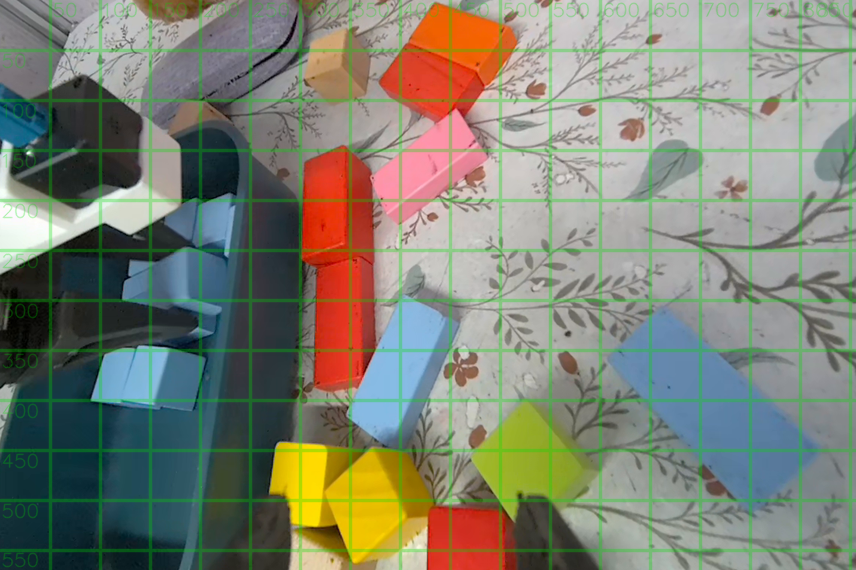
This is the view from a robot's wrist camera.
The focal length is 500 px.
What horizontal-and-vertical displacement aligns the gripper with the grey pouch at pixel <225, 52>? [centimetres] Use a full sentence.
In the wrist camera view, aligning the jaws with the grey pouch at pixel <225, 52> takes a move of 13.4 cm left and 3.8 cm up.

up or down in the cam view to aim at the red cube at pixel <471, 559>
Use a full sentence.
To line up on the red cube at pixel <471, 559>, the camera view shows the gripper should go down.

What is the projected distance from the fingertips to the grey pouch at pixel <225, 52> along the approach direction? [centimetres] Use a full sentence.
Projected onto the approach axis, the distance from the fingertips to the grey pouch at pixel <225, 52> comes to 32.4 cm.

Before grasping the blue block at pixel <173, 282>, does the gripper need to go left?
yes

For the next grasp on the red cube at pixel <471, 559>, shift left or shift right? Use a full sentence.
In this image, the red cube at pixel <471, 559> sits on the gripper's right.

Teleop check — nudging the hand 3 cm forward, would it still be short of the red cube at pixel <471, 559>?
yes

